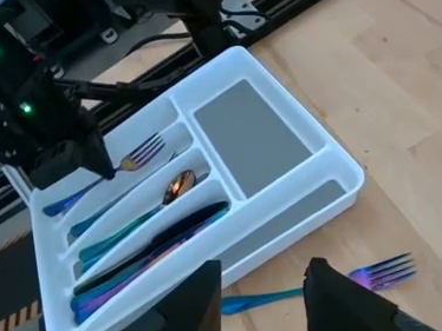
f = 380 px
1. Forward distance along the gripper's pointing direction, fingertips to the slim teal fork at column 148, row 148? Give it in cm. Reply in plain English.
That'd be 42.9 cm.
2. left or right for the slim teal fork at column 148, row 148
Reply in plain English.
Going by the photo, left.
